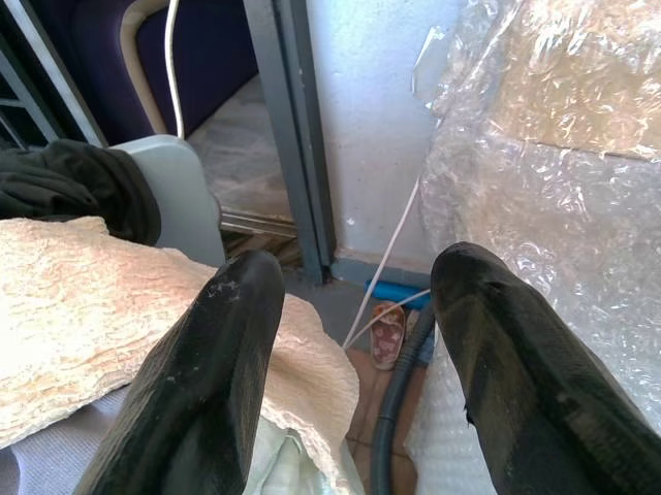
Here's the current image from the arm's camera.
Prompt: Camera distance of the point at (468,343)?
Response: Seen from the camera, the point at (468,343) lies at a depth of 8.4cm.

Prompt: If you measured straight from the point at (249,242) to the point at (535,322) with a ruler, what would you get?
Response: The point at (535,322) lies at a distance from the point at (249,242) of about 108.9cm.

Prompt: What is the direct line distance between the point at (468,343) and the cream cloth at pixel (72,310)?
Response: A straight line from the point at (468,343) to the cream cloth at pixel (72,310) would be 13.4cm long.

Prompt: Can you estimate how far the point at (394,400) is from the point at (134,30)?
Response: The straight-line distance between the point at (134,30) and the point at (394,400) is 106.9cm.

